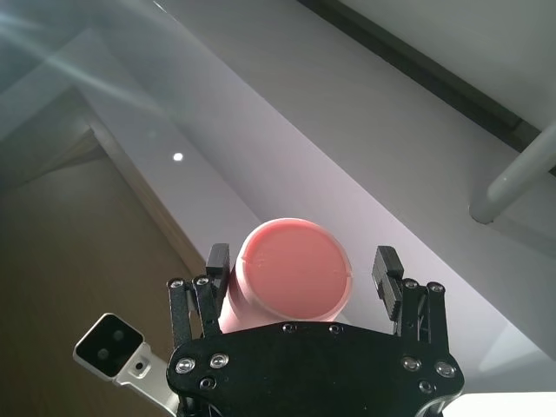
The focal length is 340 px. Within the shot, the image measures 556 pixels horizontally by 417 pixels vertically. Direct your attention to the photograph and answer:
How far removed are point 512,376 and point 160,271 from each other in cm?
103.7

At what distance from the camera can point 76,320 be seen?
114.5 centimetres

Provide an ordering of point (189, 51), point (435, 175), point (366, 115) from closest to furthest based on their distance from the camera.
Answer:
1. point (435, 175)
2. point (366, 115)
3. point (189, 51)

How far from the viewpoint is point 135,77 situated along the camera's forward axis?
1.579m

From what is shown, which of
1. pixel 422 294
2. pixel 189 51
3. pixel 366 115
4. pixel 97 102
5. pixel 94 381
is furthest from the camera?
pixel 97 102

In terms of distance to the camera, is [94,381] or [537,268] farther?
[94,381]

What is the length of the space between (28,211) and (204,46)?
1036 millimetres

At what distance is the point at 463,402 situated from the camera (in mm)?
638

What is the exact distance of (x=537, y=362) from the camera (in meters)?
0.535

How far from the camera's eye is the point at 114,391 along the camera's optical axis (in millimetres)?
1033

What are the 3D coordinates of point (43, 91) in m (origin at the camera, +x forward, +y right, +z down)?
(1.631, -1.136, -0.580)

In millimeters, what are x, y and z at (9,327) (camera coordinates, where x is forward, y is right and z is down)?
(1140, -907, 389)

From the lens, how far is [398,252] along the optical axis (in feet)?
2.218

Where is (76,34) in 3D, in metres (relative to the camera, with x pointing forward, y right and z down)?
(1.644, -0.990, -0.864)

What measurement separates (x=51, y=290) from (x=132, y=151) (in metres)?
0.597

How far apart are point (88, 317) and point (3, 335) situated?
275 mm

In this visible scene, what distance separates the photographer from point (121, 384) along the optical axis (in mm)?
288

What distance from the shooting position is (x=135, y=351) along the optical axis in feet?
0.976

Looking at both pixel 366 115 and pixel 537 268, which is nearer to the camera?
pixel 537 268

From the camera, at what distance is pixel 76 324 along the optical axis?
3.728ft

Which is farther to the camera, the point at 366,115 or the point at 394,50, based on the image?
the point at 394,50

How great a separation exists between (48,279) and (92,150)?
57.0cm

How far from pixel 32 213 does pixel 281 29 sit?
3.902 feet
